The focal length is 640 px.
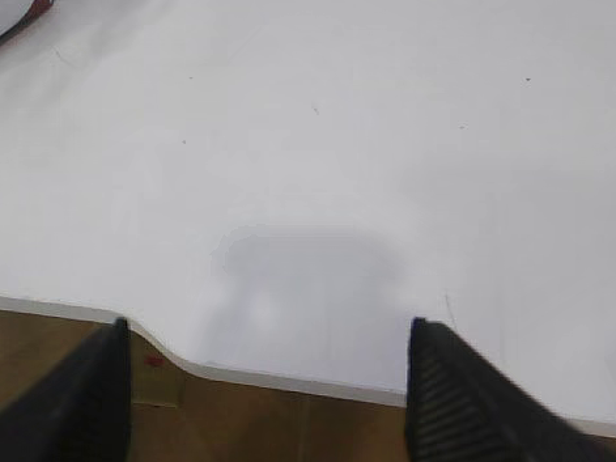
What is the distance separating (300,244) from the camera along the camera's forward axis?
0.376 metres

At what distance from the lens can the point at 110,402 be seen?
0.338ft

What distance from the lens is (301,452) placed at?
43.93 inches

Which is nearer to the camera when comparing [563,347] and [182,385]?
[563,347]

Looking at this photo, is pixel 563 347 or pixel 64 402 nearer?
pixel 64 402

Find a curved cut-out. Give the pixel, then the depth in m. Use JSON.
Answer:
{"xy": [243, 373], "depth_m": 0.331}

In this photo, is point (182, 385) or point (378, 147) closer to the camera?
point (378, 147)

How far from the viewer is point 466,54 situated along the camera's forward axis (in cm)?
47.9

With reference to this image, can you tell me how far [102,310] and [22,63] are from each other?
22.7 centimetres

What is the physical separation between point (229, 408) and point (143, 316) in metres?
0.860

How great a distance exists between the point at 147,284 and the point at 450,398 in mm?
283

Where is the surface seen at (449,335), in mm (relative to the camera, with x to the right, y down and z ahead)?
(24, 18, 112)

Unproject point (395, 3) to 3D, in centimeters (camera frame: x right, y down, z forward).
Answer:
(6.9, -18.0, 51.5)

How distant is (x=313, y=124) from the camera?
17.08 inches

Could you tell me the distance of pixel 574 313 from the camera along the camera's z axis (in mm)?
353

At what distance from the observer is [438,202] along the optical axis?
0.396m

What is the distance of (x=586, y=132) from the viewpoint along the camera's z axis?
0.432m

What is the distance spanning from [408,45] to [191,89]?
16.5cm
